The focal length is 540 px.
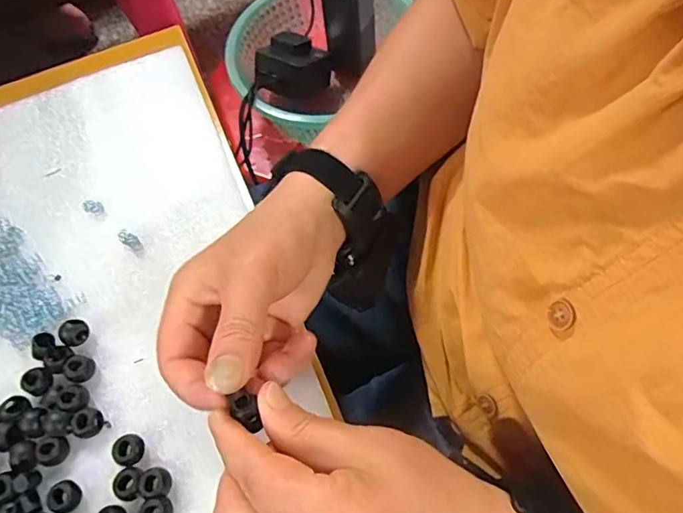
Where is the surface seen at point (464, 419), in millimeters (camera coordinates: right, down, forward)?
(77, 101, 330)

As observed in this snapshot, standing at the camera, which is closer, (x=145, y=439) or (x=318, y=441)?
(x=318, y=441)

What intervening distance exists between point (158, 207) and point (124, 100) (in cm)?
12.3

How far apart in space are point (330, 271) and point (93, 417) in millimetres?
169

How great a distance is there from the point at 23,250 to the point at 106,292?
0.245 ft

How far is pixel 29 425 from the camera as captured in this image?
33.1 cm

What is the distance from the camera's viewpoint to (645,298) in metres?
0.194

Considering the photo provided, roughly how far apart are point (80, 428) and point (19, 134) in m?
0.261

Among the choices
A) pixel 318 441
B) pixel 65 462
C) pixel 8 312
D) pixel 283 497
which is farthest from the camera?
pixel 8 312

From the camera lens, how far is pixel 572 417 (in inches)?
8.48

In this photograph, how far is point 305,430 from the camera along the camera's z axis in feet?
0.794

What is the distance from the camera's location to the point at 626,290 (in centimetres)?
20.0

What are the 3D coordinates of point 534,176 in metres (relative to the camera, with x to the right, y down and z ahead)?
(0.080, -0.033, 0.219)

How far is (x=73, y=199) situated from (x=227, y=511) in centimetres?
28.9

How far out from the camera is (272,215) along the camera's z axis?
0.977 feet

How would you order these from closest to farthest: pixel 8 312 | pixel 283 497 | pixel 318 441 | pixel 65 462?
pixel 283 497, pixel 318 441, pixel 65 462, pixel 8 312

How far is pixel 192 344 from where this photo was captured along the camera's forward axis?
278mm

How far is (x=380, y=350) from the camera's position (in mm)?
457

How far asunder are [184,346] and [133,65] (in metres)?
0.307

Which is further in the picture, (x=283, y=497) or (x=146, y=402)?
(x=146, y=402)

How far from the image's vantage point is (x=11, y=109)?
0.465 metres

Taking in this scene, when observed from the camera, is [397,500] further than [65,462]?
No

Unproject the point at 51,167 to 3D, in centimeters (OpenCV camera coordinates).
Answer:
(-22.9, -7.0, 43.4)
